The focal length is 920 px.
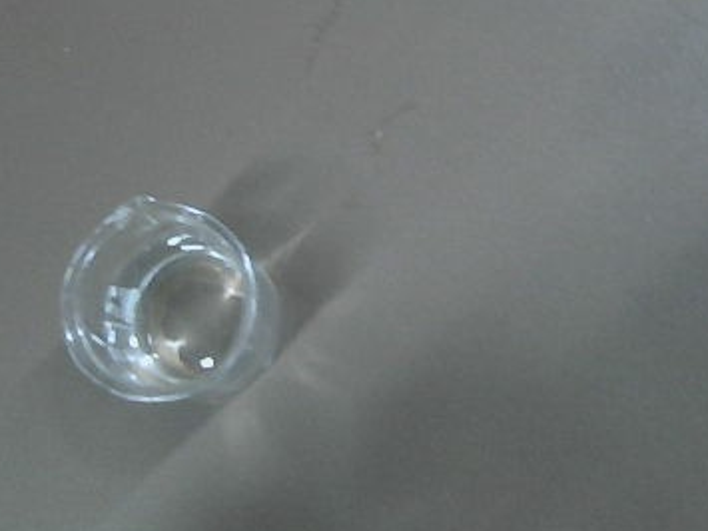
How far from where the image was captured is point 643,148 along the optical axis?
29.1 cm

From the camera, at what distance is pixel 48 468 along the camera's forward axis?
0.292m

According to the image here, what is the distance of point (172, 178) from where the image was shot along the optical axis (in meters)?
0.302

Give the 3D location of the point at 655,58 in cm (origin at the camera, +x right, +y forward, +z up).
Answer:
(9.8, 29.5, 6.7)

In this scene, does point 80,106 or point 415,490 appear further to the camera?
point 80,106

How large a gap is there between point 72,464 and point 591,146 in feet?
0.625

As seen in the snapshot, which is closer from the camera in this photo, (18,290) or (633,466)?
(633,466)

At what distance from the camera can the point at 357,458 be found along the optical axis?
0.932ft

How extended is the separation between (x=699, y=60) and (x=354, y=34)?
0.371 feet

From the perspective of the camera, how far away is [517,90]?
297 mm

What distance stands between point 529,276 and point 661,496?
75 mm

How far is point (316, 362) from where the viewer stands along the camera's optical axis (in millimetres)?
290

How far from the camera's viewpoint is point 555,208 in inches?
11.42

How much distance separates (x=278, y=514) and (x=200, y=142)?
12.0cm

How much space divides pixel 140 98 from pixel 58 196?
42 mm

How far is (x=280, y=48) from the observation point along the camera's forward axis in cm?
30.6

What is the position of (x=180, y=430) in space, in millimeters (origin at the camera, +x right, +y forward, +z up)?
(-53, 290, -51)

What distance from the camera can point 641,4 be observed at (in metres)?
0.298

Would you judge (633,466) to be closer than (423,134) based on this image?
Yes

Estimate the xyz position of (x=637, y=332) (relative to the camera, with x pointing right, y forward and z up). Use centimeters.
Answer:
(8.7, 28.2, -2.1)

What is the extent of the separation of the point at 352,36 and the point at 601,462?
157mm
